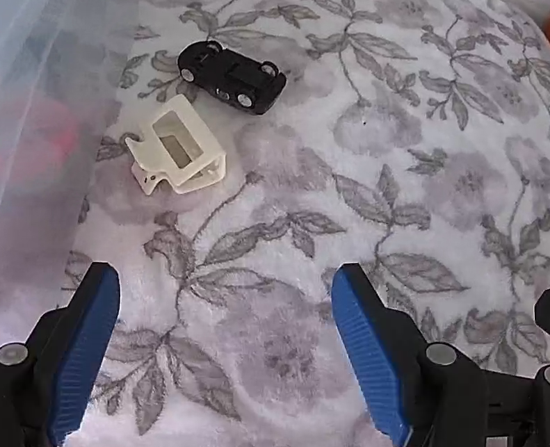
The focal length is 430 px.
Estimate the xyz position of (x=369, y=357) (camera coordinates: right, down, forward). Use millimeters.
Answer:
(22, 31, 92)

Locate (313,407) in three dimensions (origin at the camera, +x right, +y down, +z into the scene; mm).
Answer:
(22, 97, 209)

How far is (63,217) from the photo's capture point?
0.203 m

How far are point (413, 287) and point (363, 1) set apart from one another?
267 mm

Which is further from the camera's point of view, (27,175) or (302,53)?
(302,53)

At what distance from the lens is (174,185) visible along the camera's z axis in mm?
229

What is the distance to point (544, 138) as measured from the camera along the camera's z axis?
32.3 centimetres

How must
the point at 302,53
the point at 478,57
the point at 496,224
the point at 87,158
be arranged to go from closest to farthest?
the point at 87,158 < the point at 496,224 < the point at 302,53 < the point at 478,57

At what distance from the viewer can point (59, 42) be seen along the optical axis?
0.141 meters

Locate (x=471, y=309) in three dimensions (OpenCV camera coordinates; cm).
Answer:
(12.4, 5.7, 24.5)

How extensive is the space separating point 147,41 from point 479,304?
0.300 meters

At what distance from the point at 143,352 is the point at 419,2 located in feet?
1.295

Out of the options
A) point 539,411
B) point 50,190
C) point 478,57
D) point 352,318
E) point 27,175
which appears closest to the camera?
point 539,411

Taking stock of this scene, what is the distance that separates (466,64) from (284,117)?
0.634 feet

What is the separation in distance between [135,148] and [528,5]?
49.2cm

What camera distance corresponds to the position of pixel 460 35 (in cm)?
36.0

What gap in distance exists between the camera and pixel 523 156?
30.7cm

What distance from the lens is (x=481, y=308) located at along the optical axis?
247 mm

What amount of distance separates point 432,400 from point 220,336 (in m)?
0.156

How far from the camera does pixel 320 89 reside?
29.7cm

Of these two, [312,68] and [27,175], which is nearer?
[27,175]

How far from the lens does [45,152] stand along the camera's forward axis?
0.160 meters

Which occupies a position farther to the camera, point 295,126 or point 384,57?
point 384,57
